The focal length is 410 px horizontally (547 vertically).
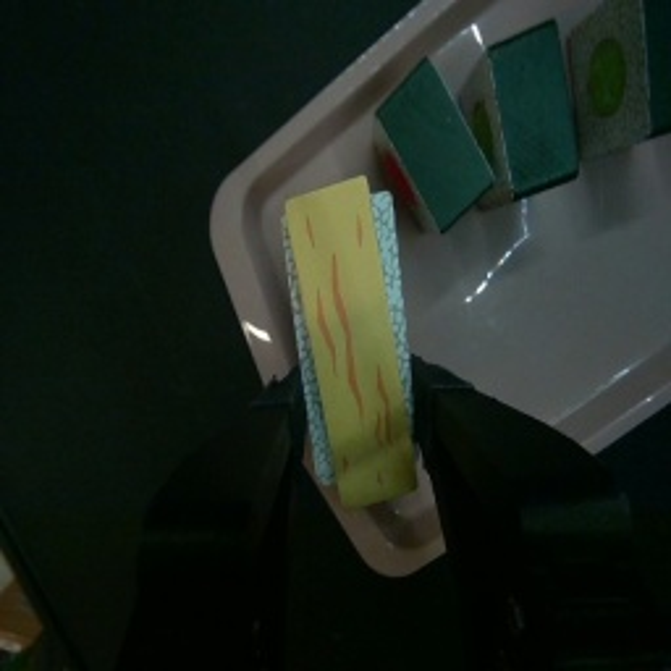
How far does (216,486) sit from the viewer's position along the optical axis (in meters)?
0.08

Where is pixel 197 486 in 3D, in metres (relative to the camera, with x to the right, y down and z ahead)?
(-0.026, 0.022, 0.079)

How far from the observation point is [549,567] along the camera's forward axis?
0.232 ft

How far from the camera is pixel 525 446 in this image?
0.09 m

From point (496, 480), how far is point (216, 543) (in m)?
0.05

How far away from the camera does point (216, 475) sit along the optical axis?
8.2 cm

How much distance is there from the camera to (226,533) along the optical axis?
7.1 cm

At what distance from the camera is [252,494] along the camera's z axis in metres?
0.08

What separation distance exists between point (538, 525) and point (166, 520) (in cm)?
6.5

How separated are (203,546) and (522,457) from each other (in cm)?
6.2

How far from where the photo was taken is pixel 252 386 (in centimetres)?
19.0

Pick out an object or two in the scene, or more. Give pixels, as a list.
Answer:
- pale pink tray [562,328]
- egg sushi [349,344]

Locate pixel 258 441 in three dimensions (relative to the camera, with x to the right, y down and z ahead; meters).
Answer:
(-0.018, 0.018, 0.094)

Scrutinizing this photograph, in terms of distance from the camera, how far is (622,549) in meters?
0.07
